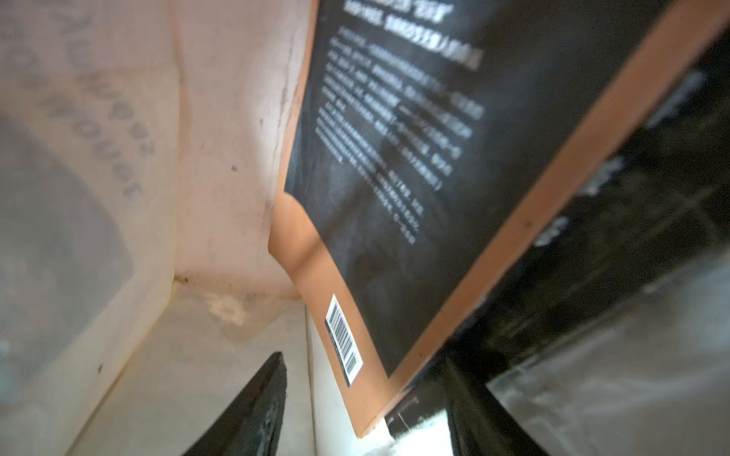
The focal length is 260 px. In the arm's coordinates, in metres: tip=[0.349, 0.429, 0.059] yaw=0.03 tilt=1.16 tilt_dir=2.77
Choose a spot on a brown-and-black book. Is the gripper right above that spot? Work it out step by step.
Brown-and-black book: at (399, 165)
Going straight down, the gripper lands at: (398, 357)
Gap right in the picture ≈ 0.001 m
Gap up in the picture ≈ 0.070 m
Picture right, in the arm's axes = (cos(yaw), sin(yaw)) = (cos(0.03), sin(0.03)) = (1.000, 0.030)
Picture up, in the arm's axes = (-sin(yaw), cos(yaw)) = (-0.030, 1.000)
Move = gap right · picture right + gap up · picture up = 0.001 · (1.000, 0.030) + 0.070 · (-0.030, 1.000) = (-0.001, 0.070) m
New position = tip + move = (0.349, 0.429) + (-0.001, 0.070) = (0.348, 0.499) m
Length of the move = √((-0.001)² + 0.070²) = 0.070 m
Lined up (within 0.02 m)? 0.070 ≥ 0.02, so no
